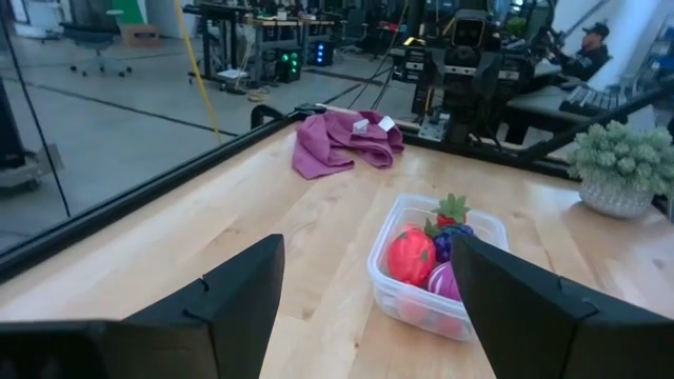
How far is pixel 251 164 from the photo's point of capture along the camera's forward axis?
552mm

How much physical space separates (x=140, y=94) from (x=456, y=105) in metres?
3.755

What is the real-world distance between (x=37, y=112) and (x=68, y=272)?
11.248 feet

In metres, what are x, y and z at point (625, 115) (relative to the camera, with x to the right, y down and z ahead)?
(0.521, -0.141, 0.615)

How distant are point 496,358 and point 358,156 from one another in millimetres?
567

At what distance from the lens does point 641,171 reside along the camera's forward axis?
479 millimetres

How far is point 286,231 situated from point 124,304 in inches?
6.96

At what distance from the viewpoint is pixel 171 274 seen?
1.055 ft

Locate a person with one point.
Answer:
(586, 48)

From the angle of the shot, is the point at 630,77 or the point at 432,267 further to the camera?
the point at 630,77

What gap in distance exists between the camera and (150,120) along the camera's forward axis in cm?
293.4

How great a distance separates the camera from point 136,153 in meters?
2.370

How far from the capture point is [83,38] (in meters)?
3.682

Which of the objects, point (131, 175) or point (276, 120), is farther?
point (131, 175)

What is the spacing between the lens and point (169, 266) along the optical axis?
1.081ft

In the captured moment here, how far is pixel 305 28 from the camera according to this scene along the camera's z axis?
4898 mm

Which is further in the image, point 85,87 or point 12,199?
point 85,87

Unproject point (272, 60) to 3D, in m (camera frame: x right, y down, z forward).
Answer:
(-0.904, -1.769, 4.556)
